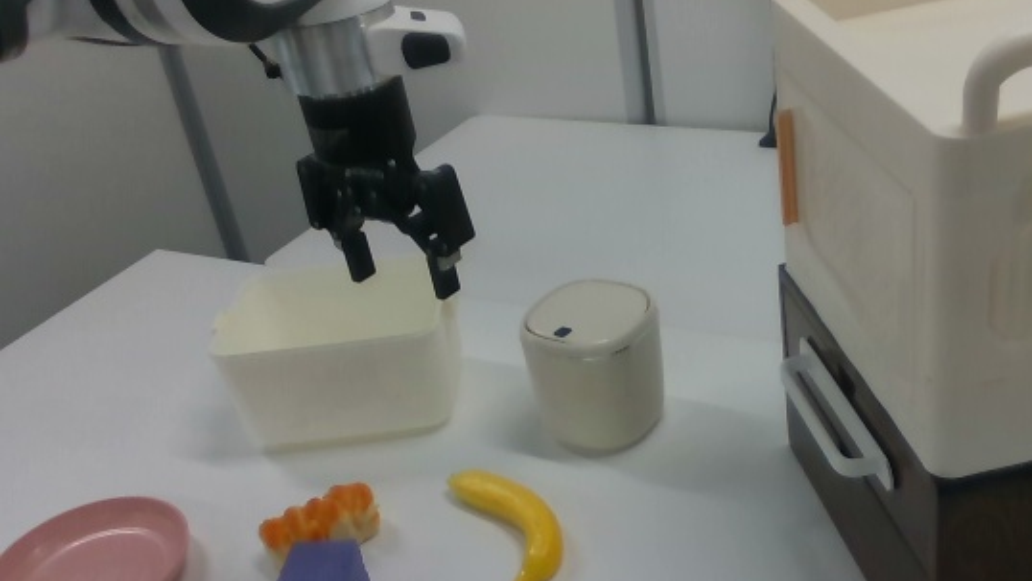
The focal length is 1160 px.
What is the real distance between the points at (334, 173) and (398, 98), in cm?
8.8
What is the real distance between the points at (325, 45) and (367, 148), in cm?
7.8
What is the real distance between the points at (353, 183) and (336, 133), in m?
0.06
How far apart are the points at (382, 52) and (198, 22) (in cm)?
13.6
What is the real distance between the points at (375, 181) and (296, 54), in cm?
11.0
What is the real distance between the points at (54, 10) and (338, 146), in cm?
19.3
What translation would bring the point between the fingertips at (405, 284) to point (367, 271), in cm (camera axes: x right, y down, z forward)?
-3.5, -1.3, 2.3
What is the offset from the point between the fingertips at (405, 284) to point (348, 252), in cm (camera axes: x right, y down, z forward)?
-4.6, -2.6, 0.2
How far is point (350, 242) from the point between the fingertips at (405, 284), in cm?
5.6
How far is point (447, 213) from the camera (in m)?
0.84
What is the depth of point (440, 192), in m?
0.83
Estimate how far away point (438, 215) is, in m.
0.84
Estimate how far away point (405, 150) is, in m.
0.84
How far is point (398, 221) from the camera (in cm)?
85.7
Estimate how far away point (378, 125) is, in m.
0.82
